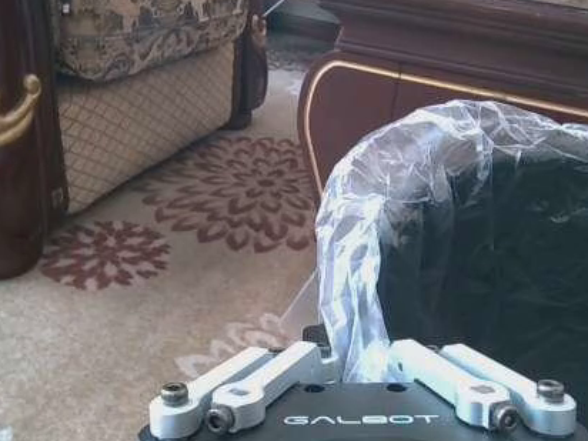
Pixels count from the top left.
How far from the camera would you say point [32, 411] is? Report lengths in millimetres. Roughly 700 millimetres.
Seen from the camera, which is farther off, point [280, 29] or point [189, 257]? Point [280, 29].
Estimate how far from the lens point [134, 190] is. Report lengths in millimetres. Roughly 1222 millimetres.
